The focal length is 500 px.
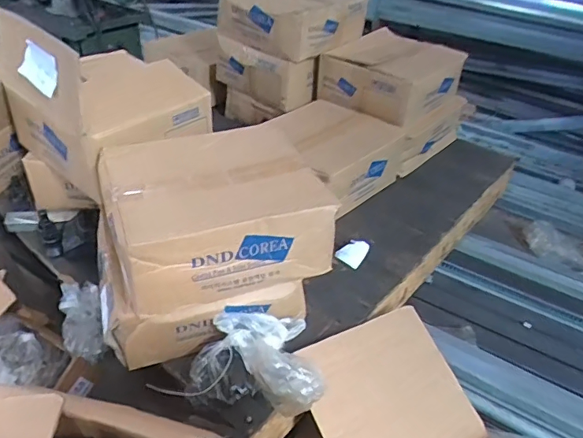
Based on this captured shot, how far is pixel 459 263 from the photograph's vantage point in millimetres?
1236

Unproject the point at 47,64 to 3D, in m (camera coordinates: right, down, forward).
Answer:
(-0.418, -0.264, 0.851)

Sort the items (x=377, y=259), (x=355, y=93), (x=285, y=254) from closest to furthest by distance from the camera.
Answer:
1. (x=285, y=254)
2. (x=377, y=259)
3. (x=355, y=93)

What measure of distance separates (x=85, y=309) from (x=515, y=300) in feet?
2.996

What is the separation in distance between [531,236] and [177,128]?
108.7 cm

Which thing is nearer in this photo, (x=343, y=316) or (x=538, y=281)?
(x=343, y=316)

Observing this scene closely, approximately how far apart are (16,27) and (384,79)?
80.1 centimetres

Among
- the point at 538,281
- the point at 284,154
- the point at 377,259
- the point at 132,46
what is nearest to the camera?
the point at 284,154

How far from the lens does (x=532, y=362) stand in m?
1.004

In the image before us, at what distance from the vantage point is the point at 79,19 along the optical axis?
184.3 centimetres

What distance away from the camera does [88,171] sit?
86.2 centimetres

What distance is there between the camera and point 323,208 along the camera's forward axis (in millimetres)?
722

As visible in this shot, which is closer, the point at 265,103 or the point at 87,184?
the point at 87,184

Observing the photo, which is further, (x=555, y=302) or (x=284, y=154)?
(x=555, y=302)

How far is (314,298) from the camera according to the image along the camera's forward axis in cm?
88.8

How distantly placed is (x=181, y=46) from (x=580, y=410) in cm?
142.6

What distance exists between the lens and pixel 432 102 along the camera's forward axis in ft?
4.442

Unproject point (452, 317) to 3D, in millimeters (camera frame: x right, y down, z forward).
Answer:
(360, 219, 1108)

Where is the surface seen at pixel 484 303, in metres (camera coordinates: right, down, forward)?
(0.439, 0.192, 1.124)

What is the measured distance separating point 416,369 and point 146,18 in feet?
6.011

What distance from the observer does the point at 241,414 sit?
2.405 ft

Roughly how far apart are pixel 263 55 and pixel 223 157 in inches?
22.59

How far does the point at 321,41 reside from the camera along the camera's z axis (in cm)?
131.4
